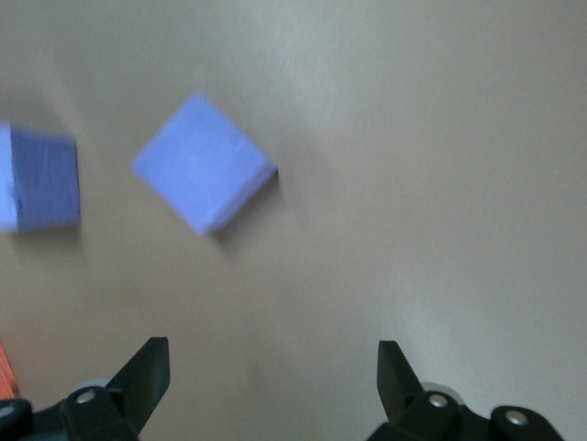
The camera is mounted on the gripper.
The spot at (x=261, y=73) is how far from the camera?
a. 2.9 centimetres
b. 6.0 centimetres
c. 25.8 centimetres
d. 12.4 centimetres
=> c. 25.8 centimetres
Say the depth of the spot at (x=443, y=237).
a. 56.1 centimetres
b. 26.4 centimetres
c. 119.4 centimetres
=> b. 26.4 centimetres
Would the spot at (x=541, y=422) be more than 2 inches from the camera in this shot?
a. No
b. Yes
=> b. Yes
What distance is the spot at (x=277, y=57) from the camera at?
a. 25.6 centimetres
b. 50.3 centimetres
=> a. 25.6 centimetres
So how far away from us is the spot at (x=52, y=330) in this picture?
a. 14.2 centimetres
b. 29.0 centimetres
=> b. 29.0 centimetres
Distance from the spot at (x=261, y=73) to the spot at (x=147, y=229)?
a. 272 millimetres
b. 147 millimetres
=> b. 147 millimetres
